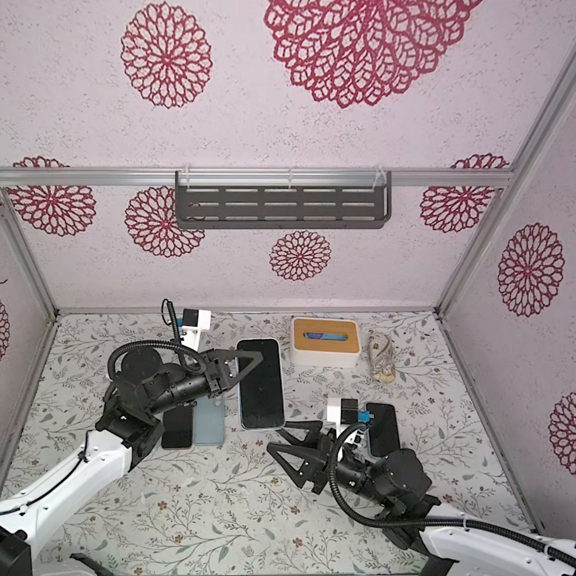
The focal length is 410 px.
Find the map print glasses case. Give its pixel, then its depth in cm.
(380, 350), 110.4 cm
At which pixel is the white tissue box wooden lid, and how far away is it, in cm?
(318, 342), 112.4 cm
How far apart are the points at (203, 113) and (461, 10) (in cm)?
49.1
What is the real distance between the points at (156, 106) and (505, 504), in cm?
110.5
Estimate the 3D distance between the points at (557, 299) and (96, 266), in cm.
110.1
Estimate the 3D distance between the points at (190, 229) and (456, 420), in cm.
81.9
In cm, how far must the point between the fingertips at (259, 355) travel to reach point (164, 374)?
17.3
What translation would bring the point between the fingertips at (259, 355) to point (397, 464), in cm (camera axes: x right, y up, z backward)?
18.7, -15.2, 9.9
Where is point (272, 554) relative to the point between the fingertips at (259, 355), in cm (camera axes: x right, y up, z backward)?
3.7, -39.5, -13.5
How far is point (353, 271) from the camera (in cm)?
118.7
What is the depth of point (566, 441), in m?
0.843
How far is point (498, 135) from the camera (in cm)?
89.9
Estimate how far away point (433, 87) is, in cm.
82.1
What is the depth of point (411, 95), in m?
0.829
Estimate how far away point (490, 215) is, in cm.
102.5
